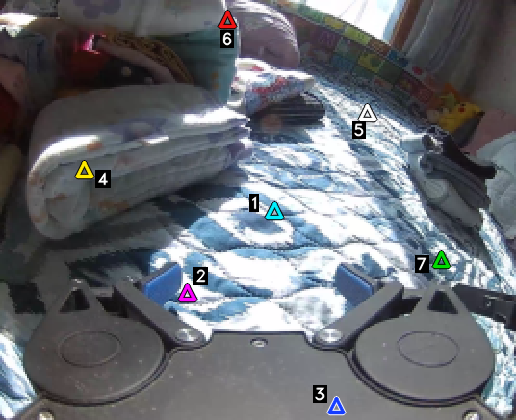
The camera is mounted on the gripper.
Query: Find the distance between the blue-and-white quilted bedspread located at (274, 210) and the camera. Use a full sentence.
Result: The depth at the blue-and-white quilted bedspread located at (274, 210) is 0.241 m.
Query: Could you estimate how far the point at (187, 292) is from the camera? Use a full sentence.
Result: From where the picture was taken, the point at (187, 292) is about 0.154 m away.
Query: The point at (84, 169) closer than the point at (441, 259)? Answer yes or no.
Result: yes
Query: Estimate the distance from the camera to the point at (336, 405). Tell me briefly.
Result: The depth of the point at (336, 405) is 0.036 m.
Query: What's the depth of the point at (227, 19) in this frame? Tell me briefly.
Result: The depth at the point at (227, 19) is 0.241 m.
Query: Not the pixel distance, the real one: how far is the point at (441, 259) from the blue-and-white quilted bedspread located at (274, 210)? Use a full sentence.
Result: Taking depth into account, the point at (441, 259) and the blue-and-white quilted bedspread located at (274, 210) are 0.280 m apart.
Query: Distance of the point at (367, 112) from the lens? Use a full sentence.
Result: The distance between the lens and the point at (367, 112) is 0.856 m.
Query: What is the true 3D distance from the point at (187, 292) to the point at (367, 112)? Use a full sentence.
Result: The Euclidean distance from the point at (187, 292) to the point at (367, 112) measures 0.970 m.
